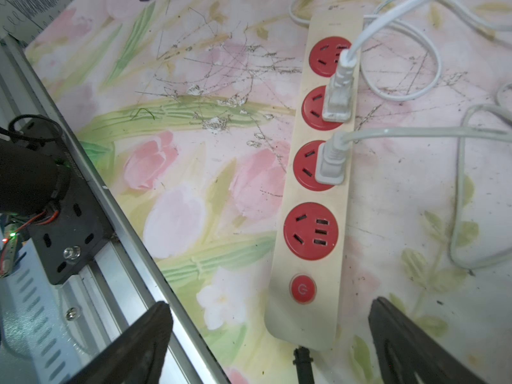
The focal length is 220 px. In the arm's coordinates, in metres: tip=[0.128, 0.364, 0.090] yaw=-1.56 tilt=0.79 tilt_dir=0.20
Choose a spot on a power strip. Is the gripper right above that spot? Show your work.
Power strip: pixel (299, 318)
Spot straight below the gripper: (283, 294)
Gap right in the image ≈ 0.010 m
Gap up in the image ≈ -0.013 m
Image right, in the arm's axes = (cos(yaw), sin(yaw)) = (cos(-1.56), sin(-1.56)) = (0.011, -1.000)
Image up, in the arm's axes = (-sin(yaw), cos(yaw)) = (1.000, 0.011)
Move = gap right * image right + gap up * image up = 0.010 * (0.011, -1.000) + (-0.013) * (1.000, 0.011) = (-0.013, -0.010) m
New position = tip + move = (0.128, 0.364) + (-0.013, -0.010) = (0.115, 0.354) m
Distance to move = sqrt((-0.013)^2 + (-0.010)^2) = 0.016 m
Lined up (within 0.02 m)? 0.016 < 0.02, so yes
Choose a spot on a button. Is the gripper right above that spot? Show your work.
Button: pixel (303, 289)
Spot straight below the gripper: (283, 294)
Gap right in the image ≈ 0.013 m
Gap up in the image ≈ 0.003 m
Image right, in the arm's axes = (cos(yaw), sin(yaw)) = (cos(-1.56), sin(-1.56)) = (0.011, -1.000)
Image up, in the arm's axes = (-sin(yaw), cos(yaw)) = (1.000, 0.011)
Move = gap right * image right + gap up * image up = 0.013 * (0.011, -1.000) + 0.003 * (1.000, 0.011) = (0.003, -0.013) m
New position = tip + move = (0.128, 0.364) + (0.003, -0.013) = (0.131, 0.351) m
Distance to move = sqrt(0.003^2 + (-0.013)^2) = 0.013 m
Lined up (within 0.02 m)? 0.013 < 0.02, so yes
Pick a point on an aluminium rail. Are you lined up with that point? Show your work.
Aluminium rail: pixel (130, 266)
Spot straight below the gripper: (283, 294)
Gap right in the image ≈ -0.150 m
Gap up in the image ≈ 0.014 m
Image right, in the arm's axes = (cos(yaw), sin(yaw)) = (cos(-1.56), sin(-1.56)) = (0.011, -1.000)
Image up, in the arm's axes = (-sin(yaw), cos(yaw)) = (1.000, 0.011)
Move = gap right * image right + gap up * image up = -0.150 * (0.011, -1.000) + 0.014 * (1.000, 0.011) = (0.012, 0.150) m
New position = tip + move = (0.128, 0.364) + (0.012, 0.150) = (0.140, 0.514) m
Distance to move = sqrt(0.012^2 + 0.150^2) = 0.150 m
Lined up (within 0.02 m)? 0.150 >= 0.02, so no
